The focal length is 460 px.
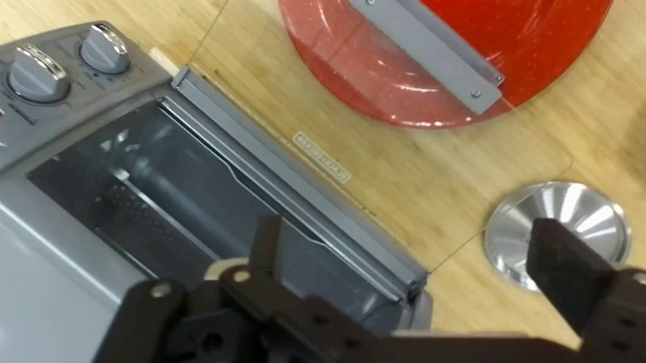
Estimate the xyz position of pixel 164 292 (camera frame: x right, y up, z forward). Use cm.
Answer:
(-3.7, -2.6, 10.6)

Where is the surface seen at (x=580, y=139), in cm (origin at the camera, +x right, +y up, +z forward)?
(21.5, 3.5, 38.0)

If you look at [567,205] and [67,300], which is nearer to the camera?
[67,300]

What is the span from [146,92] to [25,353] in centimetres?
21.6

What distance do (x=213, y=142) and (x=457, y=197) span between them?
233 millimetres

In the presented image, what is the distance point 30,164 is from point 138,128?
4.34 inches

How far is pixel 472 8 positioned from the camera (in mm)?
361

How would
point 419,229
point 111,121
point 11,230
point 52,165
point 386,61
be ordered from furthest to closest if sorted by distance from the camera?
point 419,229 > point 386,61 > point 111,121 > point 52,165 > point 11,230

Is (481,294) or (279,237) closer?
(279,237)

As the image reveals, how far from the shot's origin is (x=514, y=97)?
365 millimetres

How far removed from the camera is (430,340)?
0.10 meters

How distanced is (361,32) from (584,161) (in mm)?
219

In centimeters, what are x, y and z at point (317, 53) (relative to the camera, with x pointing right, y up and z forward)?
(-0.5, 11.3, 39.9)

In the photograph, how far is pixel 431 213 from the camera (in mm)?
452

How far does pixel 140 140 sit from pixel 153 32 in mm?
129

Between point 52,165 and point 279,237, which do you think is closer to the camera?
point 279,237

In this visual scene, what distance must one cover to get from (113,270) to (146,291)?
20.6 cm

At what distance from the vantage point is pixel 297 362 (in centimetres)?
9.5

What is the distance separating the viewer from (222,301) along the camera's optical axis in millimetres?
112

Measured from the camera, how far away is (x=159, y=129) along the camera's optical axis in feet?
1.40

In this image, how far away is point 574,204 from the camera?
0.40 m

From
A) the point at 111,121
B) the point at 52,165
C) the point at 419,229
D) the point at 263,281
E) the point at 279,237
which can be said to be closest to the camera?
the point at 263,281

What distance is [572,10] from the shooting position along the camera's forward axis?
0.33m
